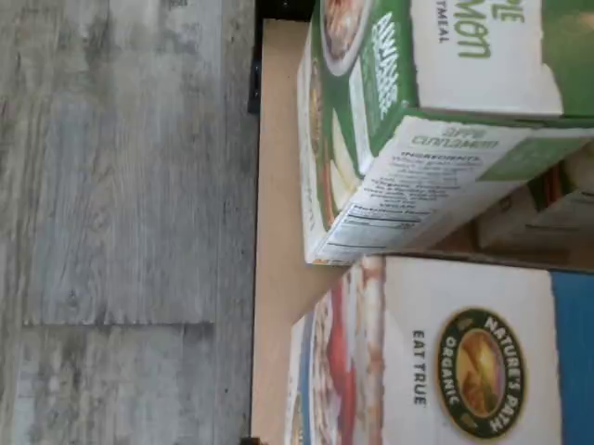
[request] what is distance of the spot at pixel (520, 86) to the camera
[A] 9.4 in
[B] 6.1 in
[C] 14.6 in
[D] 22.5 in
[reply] [B]
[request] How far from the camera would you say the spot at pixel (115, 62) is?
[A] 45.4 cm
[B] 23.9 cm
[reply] [A]
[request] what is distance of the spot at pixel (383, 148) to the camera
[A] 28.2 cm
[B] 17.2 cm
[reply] [B]
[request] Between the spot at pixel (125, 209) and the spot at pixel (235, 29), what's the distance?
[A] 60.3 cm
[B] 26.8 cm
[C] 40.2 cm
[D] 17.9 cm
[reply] [D]
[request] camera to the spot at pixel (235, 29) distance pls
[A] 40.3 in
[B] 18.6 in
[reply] [B]
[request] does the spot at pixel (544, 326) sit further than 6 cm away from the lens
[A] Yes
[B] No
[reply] [A]
